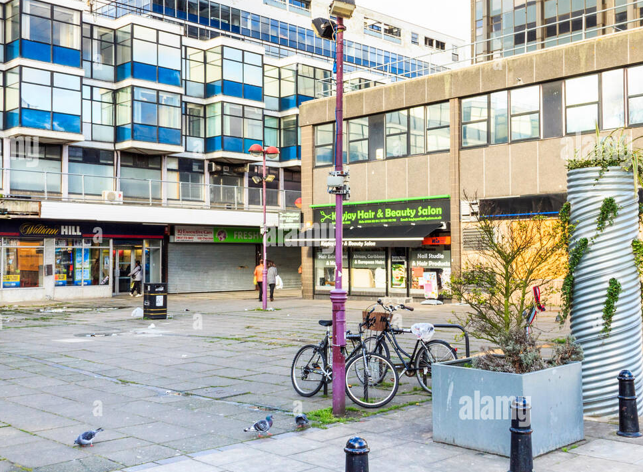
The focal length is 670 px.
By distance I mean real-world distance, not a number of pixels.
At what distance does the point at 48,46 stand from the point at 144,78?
512cm

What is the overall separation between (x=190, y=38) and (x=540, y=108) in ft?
78.2

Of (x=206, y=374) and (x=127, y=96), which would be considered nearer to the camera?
(x=206, y=374)

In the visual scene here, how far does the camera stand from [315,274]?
1257 inches

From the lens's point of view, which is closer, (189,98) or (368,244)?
(368,244)

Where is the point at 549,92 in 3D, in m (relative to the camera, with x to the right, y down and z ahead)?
(8.10, -5.09, 24.45)

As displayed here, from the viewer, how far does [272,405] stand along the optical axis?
8.73 meters

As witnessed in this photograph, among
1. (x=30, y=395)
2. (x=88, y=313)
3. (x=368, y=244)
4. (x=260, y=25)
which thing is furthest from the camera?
(x=260, y=25)

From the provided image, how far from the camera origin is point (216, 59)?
129ft

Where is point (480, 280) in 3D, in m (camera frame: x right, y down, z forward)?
(1.80, 0.51, 7.66)

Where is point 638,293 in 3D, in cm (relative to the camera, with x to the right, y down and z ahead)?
(369, 67, 791)

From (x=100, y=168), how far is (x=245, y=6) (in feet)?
72.9

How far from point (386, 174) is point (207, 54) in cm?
1641

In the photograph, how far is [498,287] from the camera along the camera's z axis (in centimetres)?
755

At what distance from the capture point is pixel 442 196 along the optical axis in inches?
1061

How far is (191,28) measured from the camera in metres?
46.5

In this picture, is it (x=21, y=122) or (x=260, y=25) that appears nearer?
(x=21, y=122)

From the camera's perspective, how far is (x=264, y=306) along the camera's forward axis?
2477cm

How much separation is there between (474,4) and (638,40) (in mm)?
32880

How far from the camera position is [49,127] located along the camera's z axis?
31.7 meters

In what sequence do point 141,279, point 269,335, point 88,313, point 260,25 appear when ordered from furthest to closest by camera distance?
point 260,25 > point 141,279 > point 88,313 > point 269,335

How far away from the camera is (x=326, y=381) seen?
30.8 ft

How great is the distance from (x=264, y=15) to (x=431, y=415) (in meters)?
48.7
